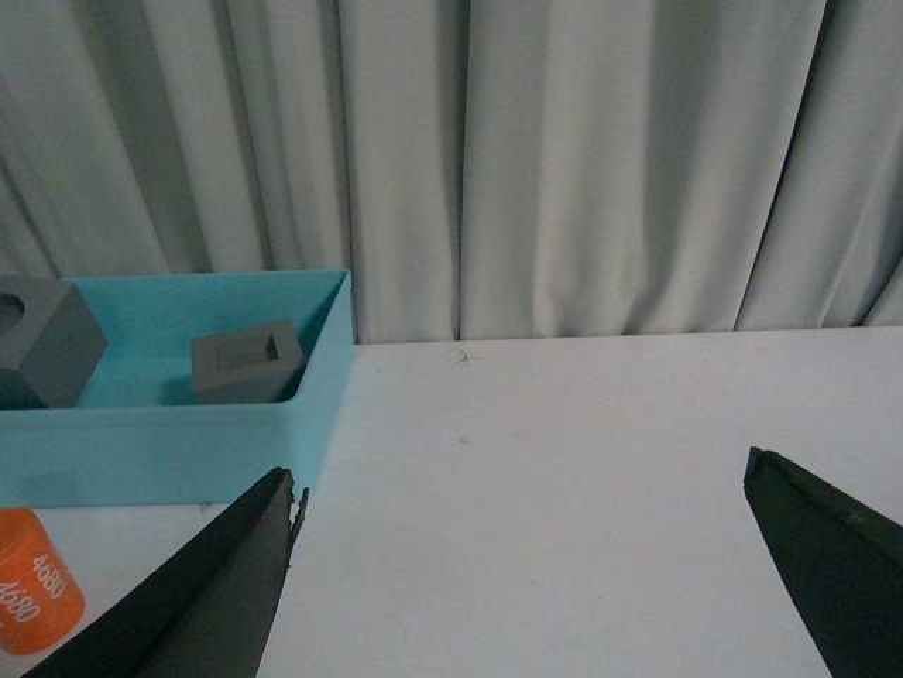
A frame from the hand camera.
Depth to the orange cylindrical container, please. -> 33.4 centimetres
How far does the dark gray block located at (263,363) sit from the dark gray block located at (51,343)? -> 16.6 centimetres
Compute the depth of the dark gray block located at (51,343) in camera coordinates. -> 44.6 centimetres
